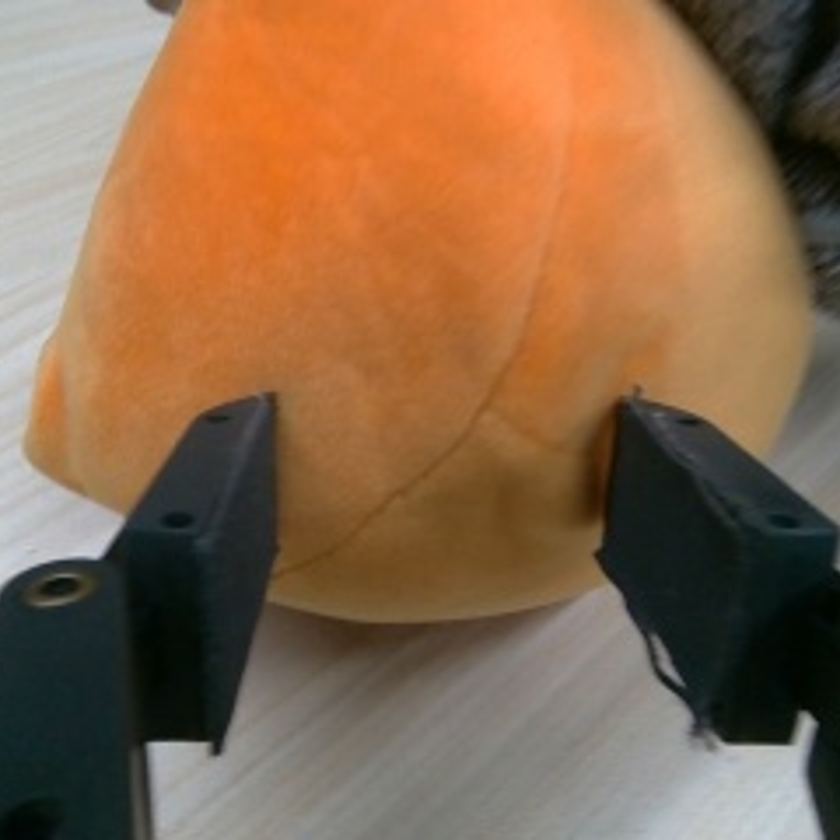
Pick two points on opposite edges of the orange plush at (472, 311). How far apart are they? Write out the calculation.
Physical span ≈ 12.7 cm
Endpoints: (64, 311), (806, 311)
Span in the image = 806 - 64 = 742 px
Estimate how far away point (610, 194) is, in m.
0.113
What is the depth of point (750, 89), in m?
0.131
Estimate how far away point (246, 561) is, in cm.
8.7
